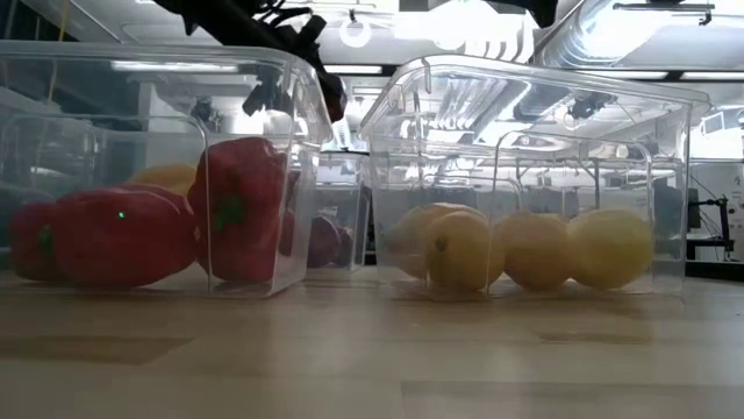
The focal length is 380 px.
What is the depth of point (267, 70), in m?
0.536
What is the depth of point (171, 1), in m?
0.498
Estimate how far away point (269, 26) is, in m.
0.546
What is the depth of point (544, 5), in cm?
49.6
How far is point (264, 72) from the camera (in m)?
0.539
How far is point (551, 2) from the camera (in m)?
0.494
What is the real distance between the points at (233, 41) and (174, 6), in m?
0.084
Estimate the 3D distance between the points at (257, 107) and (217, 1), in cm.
14.6
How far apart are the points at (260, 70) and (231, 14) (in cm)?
7.6
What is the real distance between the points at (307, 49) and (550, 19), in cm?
33.0
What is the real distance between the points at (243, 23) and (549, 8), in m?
0.406
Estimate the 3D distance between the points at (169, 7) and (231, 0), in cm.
8.7
